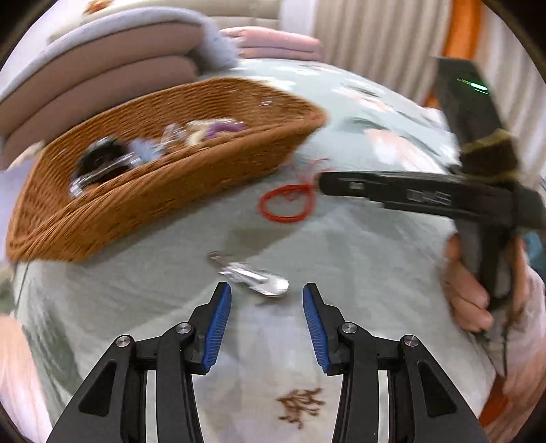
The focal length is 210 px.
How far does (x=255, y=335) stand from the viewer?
11.3 cm

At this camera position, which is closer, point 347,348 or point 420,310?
point 347,348

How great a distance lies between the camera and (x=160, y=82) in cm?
38.9

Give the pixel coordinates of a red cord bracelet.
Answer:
(288, 204)

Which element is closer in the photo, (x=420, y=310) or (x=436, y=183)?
(x=436, y=183)

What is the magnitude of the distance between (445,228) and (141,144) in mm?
335

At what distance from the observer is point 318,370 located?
0.102 m

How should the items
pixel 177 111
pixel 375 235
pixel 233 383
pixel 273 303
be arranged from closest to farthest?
pixel 233 383 → pixel 273 303 → pixel 375 235 → pixel 177 111

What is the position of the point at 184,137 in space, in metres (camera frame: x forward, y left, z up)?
(0.191, 0.087, 0.099)

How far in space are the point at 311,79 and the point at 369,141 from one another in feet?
1.549

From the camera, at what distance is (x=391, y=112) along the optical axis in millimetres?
452

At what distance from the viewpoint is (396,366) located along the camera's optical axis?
0.061m

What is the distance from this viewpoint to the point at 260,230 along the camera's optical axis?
15.8 centimetres

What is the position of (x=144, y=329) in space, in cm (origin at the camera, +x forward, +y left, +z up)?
(10.5, 7.8, -6.0)

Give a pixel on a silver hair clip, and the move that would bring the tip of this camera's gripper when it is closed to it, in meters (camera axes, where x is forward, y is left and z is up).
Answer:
[254,278], offset (-0.001, 0.009, 0.007)

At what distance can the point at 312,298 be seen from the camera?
10.2 centimetres

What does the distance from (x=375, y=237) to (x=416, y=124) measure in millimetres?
539

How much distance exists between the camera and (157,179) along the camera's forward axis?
98mm

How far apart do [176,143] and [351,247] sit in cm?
18.8
